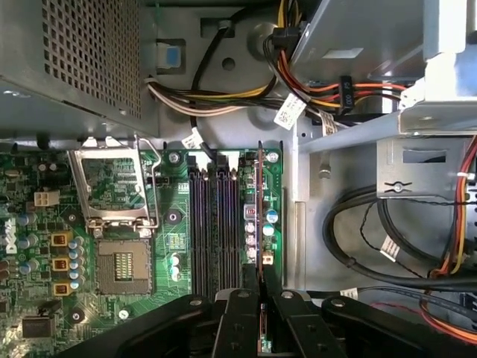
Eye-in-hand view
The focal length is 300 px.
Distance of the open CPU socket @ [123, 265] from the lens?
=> Depth: 21.9 centimetres.
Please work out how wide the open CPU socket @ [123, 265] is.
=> 4.0 centimetres, roughly.
